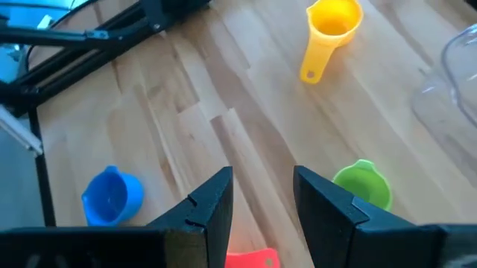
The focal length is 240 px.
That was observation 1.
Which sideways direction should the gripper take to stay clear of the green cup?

left

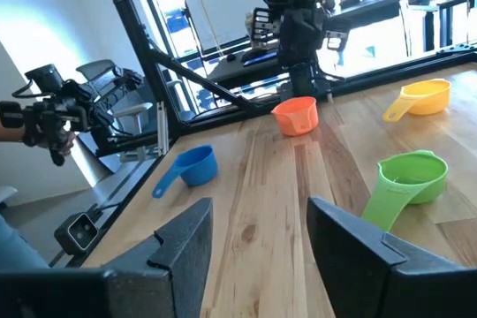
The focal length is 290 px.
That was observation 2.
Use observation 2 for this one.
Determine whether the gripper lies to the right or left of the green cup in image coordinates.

left

